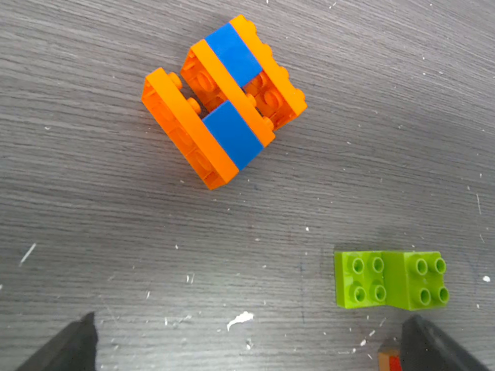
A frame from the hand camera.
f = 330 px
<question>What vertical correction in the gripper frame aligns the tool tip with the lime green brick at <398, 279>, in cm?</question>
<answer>Go 7.0 centimetres down.</answer>
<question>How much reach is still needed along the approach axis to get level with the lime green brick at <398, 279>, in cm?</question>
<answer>Approximately 8.9 centimetres.</answer>
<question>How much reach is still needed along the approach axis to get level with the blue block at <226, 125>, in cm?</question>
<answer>Approximately 9.9 centimetres.</answer>
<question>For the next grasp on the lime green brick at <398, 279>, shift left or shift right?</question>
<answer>Right, as far as I can tell.</answer>
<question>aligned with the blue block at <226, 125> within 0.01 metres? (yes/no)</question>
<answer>no</answer>
